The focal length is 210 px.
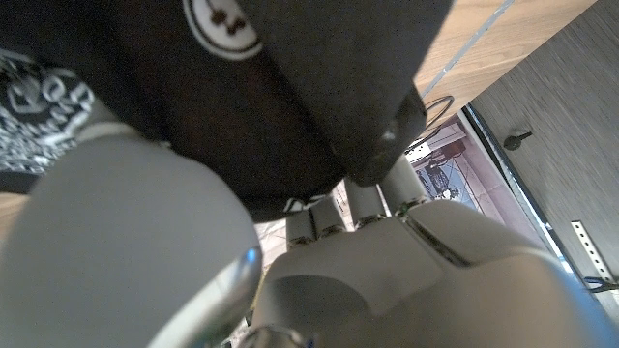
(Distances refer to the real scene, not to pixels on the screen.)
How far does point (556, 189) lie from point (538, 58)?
0.722 m

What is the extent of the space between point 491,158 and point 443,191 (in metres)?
1.318

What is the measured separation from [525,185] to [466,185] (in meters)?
1.236

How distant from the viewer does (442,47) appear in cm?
25.8

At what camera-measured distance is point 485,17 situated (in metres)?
0.238

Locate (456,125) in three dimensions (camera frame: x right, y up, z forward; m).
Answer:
(0.506, 0.166, 0.715)

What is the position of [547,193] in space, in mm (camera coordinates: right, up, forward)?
(1522, -83, 1347)

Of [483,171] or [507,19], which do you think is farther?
[483,171]

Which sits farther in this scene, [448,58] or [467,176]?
[467,176]

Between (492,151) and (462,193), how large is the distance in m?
1.259

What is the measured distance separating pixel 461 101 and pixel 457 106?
0.025 meters

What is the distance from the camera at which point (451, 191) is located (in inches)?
26.38

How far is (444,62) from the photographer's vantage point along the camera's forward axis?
292 mm

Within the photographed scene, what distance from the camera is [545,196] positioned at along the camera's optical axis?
1.359 meters

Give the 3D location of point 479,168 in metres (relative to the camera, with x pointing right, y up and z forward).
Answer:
(0.554, 0.031, 0.683)

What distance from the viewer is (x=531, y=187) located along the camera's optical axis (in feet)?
4.635

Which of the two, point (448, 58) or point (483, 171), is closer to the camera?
point (448, 58)

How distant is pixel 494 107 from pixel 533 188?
1.780 feet

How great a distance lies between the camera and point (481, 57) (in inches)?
12.65

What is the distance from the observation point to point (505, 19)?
25.8cm

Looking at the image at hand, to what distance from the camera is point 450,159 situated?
0.690 metres
